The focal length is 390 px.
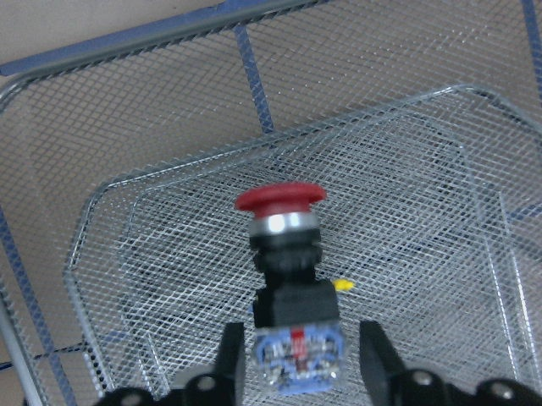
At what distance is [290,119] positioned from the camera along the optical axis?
331mm

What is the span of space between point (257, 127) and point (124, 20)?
0.444 ft

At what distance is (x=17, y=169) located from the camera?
326mm

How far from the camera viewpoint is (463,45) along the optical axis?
1.084 feet

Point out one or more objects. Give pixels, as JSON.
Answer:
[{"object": "small push button", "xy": [289, 279]}]

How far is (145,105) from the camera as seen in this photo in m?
0.324

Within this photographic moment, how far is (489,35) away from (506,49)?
0.020 meters

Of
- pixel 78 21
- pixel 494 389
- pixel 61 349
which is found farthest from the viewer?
pixel 61 349

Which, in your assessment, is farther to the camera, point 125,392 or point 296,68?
point 296,68

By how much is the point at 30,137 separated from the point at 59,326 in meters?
0.164

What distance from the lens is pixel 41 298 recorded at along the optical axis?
34.0 centimetres

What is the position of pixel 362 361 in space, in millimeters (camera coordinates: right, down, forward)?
(34, 61, 150)

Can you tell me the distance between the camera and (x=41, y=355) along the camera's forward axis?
0.343m

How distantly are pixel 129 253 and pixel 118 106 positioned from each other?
121 mm

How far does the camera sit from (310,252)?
24.6 cm

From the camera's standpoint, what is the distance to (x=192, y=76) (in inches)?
12.74

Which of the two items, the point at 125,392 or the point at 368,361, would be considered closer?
the point at 125,392

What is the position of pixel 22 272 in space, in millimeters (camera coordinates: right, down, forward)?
(-215, 60, 337)
